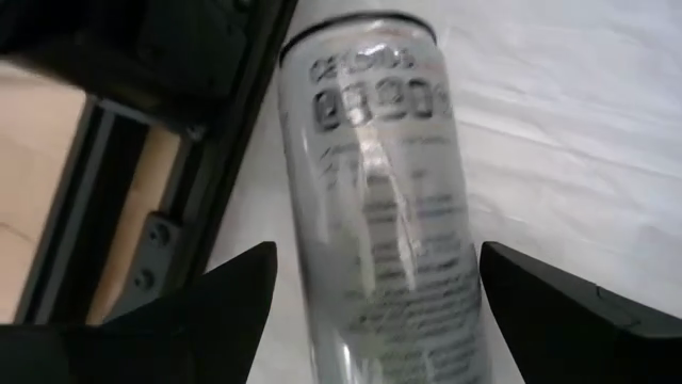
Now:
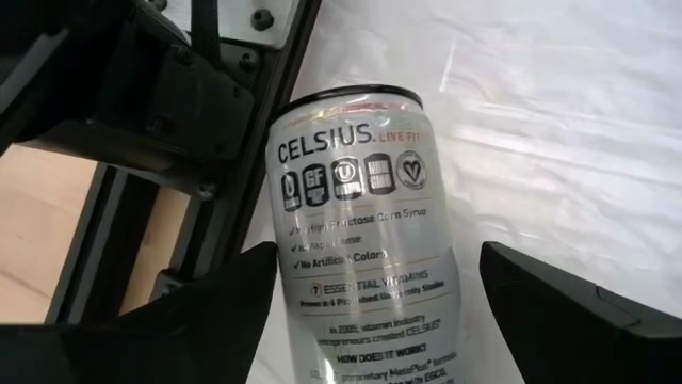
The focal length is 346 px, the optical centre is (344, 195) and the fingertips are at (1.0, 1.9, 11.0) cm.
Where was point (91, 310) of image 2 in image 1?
[75, 264]
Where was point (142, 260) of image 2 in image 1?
[130, 206]
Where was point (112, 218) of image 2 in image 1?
[99, 162]
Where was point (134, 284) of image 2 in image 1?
[122, 229]
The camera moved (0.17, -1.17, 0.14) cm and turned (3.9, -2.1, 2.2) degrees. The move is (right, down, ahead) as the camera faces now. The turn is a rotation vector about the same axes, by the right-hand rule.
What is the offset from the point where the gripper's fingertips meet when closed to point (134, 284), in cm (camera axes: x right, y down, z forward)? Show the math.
Same point in image 1: (122, 229)
Lens distortion: small
Without the rotation = (122, 229) rotated by (-3.9, 2.1, -2.2) degrees = (139, 260)
Disparity in y = 260 - 284 = -24 px
Pixels from centre = 260 - 195 = 65 px
Depth = (focal length · move down - pixels from centre · move ahead) / disparity = (346 · (-1.17) - 65 · 0.14) / (-24) = (-404.82 - 9.1) / (-24) = -413.92 / (-24) = 17.2 cm
Right of the camera = (x - centre x) · depth / focal length = (134 - 344) · 17.2 / 346 = -10.4 cm
Down from the camera = (y - centre y) · depth / focal length = (284 - 195) · 17.2 / 346 = 4.4 cm
Offset = (right, down, depth) - fingertips = (-10.4, 4.4, 17.2) - (1.0, 1.9, 11.0) = (-11.4, 2.5, 6.2) cm
Would the fingertips close on that exact spot? no
